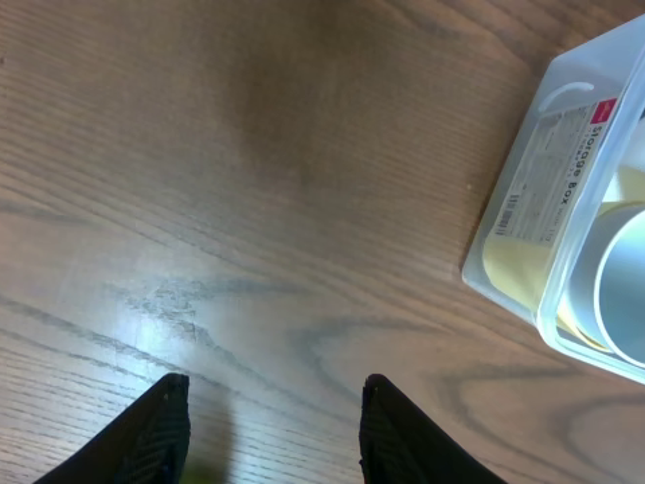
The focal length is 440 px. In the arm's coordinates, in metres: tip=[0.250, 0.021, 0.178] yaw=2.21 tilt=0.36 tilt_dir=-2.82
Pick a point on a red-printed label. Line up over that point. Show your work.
Red-printed label: pixel (606, 106)
Where the gripper would land: (231, 262)
Gap right in the picture ≈ 0.168 m
Gap up in the picture ≈ 0.087 m
Picture right, in the arm's axes = (cos(yaw), sin(yaw)) = (cos(2.21), sin(2.21)) = (-0.597, 0.803)
Picture up, in the arm's axes = (-sin(yaw), cos(yaw)) = (-0.803, -0.597)
Move = gap right * picture right + gap up * picture up = 0.168 * (-0.597, 0.803) + 0.087 * (-0.803, -0.597) = (-0.170, 0.083) m
Goal = tip + move = (0.250, 0.021) + (-0.170, 0.083) = (0.080, 0.104) m
Length of the move = sqrt((-0.170)^2 + 0.083^2) = 0.189 m
Lined up before the move (within 0.02 m)? 0.189 >= 0.02, so no
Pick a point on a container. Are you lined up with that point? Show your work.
Container: pixel (628, 73)
Where the gripper would land: (231, 262)
Gap right in the picture ≈ 0.172 m
Gap up in the picture ≈ 0.101 m
Picture right, in the arm's axes = (cos(yaw), sin(yaw)) = (cos(2.21), sin(2.21)) = (-0.597, 0.803)
Picture up, in the arm's axes = (-sin(yaw), cos(yaw)) = (-0.803, -0.597)
Move = gap right * picture right + gap up * picture up = 0.172 * (-0.597, 0.803) + 0.101 * (-0.803, -0.597) = (-0.184, 0.078) m
Goal = tip + move = (0.250, 0.021) + (-0.184, 0.078) = (0.066, 0.099) m
Length of the move = sqrt((-0.184)^2 + 0.078^2) = 0.200 m
Lined up (within 0.02 m)? 0.200 >= 0.02, so no
